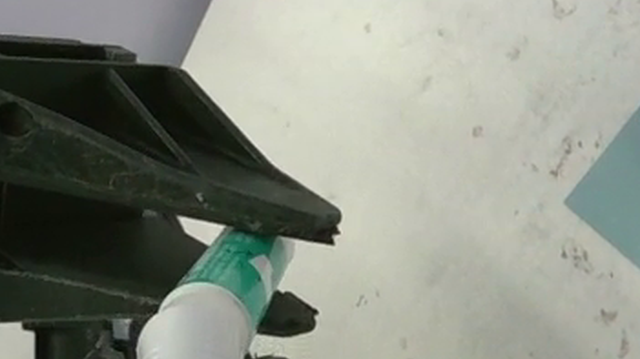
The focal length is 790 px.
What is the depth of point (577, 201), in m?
0.40
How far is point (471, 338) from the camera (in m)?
0.44
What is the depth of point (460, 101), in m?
0.47
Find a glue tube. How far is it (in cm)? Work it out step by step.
Pixel: (197, 334)
Edges: (144, 327), (244, 354)
Apparent size = √((244 - 144)² + (354 - 327)²) = 104 px
True size ≈ 1.9 cm
Distance = focal length × true size / apparent size = 790 × 1.9 / 104 = 14.4 cm
